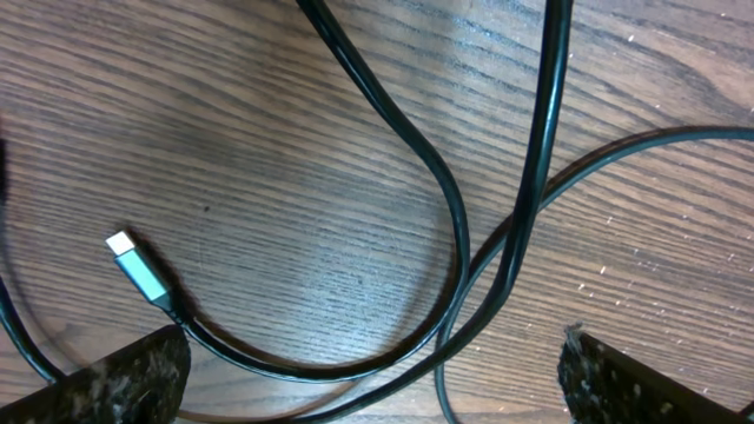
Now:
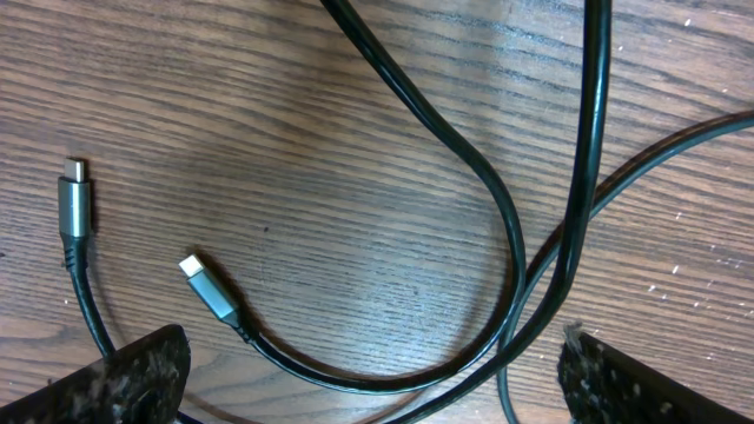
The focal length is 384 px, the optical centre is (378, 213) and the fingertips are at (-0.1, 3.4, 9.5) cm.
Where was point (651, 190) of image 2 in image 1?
[587, 194]
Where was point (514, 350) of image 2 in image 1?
[458, 343]
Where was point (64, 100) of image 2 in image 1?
out of view
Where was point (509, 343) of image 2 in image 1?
[453, 335]
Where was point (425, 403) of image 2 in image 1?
[366, 392]
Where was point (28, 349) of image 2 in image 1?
out of view
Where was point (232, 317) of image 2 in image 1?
[164, 300]
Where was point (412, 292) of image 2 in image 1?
[357, 281]
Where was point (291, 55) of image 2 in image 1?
[244, 25]
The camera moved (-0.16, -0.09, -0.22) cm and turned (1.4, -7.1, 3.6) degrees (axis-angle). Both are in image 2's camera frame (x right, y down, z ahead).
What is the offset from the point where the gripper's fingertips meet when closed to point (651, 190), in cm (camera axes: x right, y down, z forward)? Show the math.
In image 1: (587, 194)
Lens distortion: small
Without the rotation = (587, 194) rotated by (-1.4, 7.1, -3.6) degrees = (652, 187)
Parallax in y = 187 - 190 = -3 px, too small to triangulate
Estimated depth: about 13.5 cm
Right of the camera = (x - centre x) * depth / focal length = (651 - 378) * 13.5 / 384 = 9.6 cm
Down from the camera = (y - centre y) * depth / focal length = (190 - 213) * 13.5 / 384 = -0.8 cm
From the fingertips = (right, down, depth) - fingertips = (9.6, -0.8, 13.5) - (-0.1, 3.4, 9.5) = (9.7, -4.2, 4.0) cm
If I closed now, would that point be between the fingertips? no
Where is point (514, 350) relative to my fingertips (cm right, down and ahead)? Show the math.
In image 1: (458, 343)
Lens distortion: small
Without the rotation = (458, 343) rotated by (-1.4, 7.1, -3.6) degrees = (519, 351)
Parallax in x = 519 - 514 = 5 px, too small to triangulate
Estimated depth: about 14.9 cm
Right of the camera = (x - centre x) * depth / focal length = (514 - 378) * 14.9 / 384 = 5.3 cm
Down from the camera = (y - centre y) * depth / focal length = (350 - 213) * 14.9 / 384 = 5.3 cm
From the fingertips = (right, down, depth) - fingertips = (5.3, 5.3, 14.9) - (-0.1, 3.4, 9.5) = (5.4, 1.9, 5.4) cm
If I closed now, would that point be between the fingertips? no
